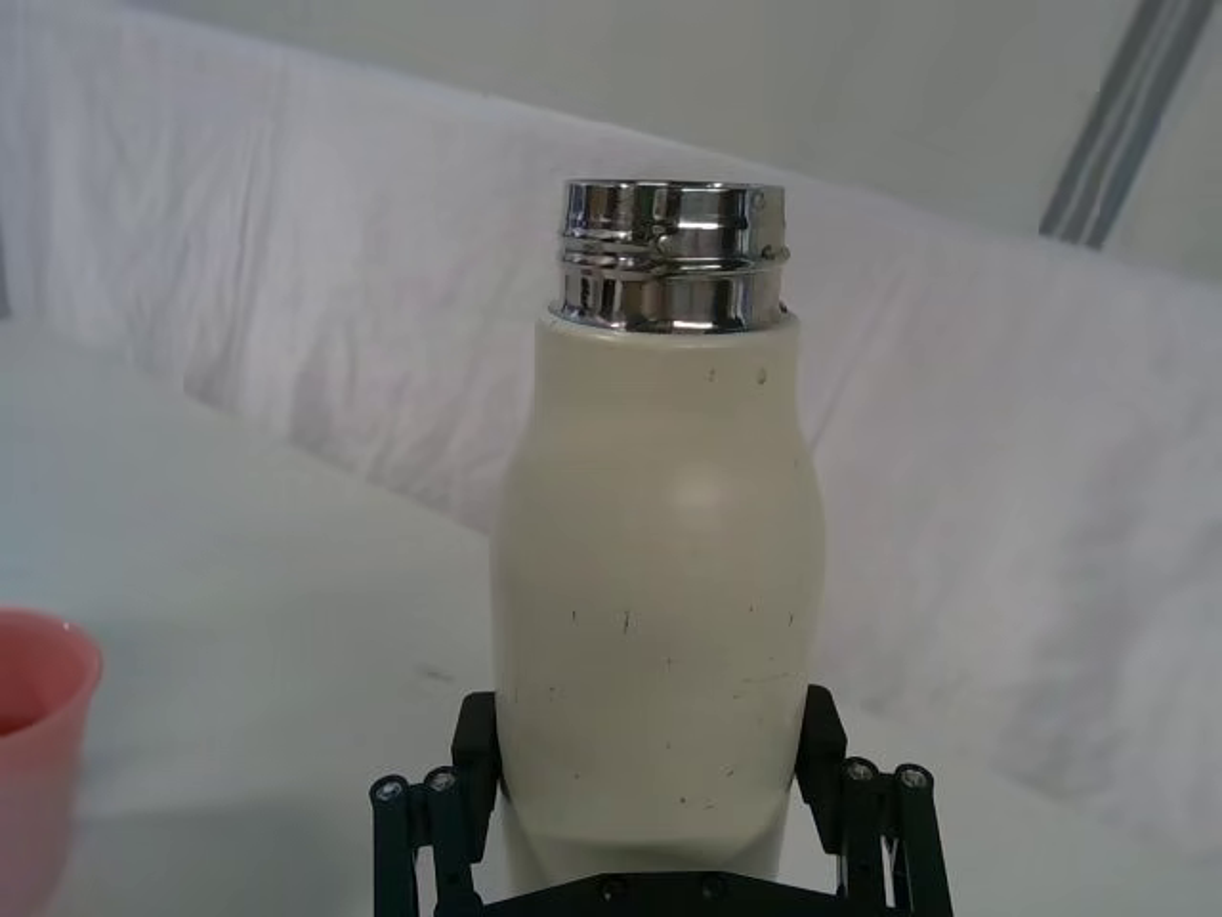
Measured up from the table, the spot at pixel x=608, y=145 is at 29.9 centimeters.
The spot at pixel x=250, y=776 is 0.0 centimeters above the table.
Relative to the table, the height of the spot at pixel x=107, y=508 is 0.0 centimeters.
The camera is 25.5 centimeters above the table.
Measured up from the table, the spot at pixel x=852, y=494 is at 12.2 centimeters.
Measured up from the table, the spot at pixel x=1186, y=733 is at 5.3 centimeters.
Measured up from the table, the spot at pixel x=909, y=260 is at 27.9 centimeters.
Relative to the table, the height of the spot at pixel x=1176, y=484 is 19.9 centimeters.
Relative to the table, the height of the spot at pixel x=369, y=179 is 22.7 centimeters.
